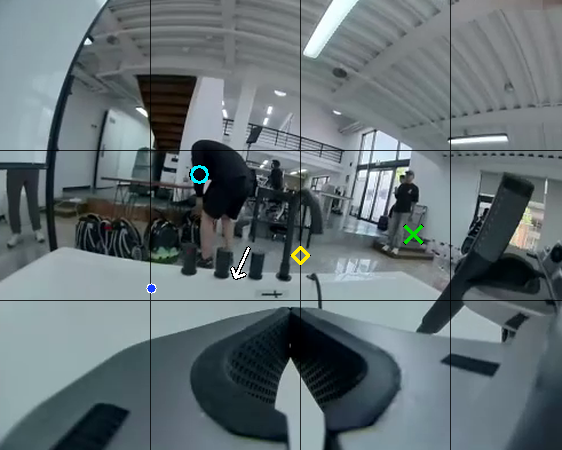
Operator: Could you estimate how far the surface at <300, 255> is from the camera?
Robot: about 8.4 ft
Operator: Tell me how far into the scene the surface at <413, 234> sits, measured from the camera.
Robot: about 14.9 ft
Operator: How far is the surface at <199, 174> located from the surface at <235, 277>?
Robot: about 4.4 ft
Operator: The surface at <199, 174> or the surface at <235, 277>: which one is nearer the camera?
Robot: the surface at <235, 277>
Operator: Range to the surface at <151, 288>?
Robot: about 1.3 ft
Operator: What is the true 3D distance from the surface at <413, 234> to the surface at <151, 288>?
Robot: about 20.1 ft
